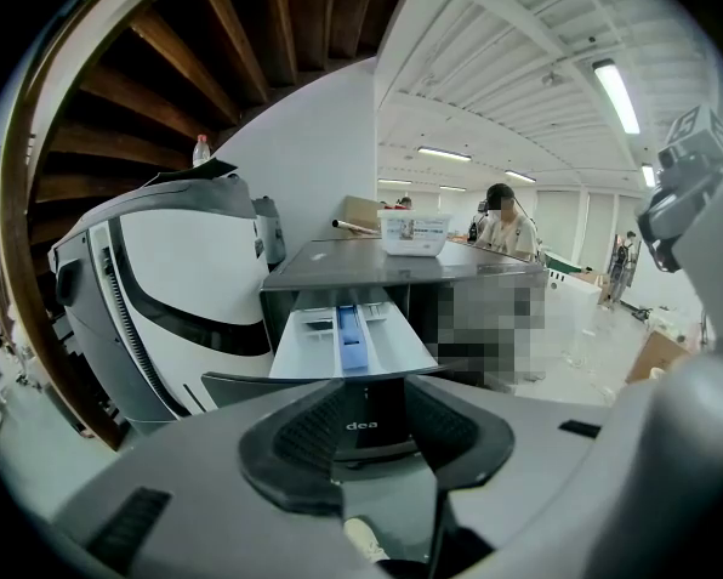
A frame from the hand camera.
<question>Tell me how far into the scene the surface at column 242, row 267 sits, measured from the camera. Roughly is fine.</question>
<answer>approx. 17 inches</answer>
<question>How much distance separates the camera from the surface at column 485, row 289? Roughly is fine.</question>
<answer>approx. 10 inches</answer>
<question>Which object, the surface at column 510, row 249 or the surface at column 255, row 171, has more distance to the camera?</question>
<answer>the surface at column 255, row 171</answer>
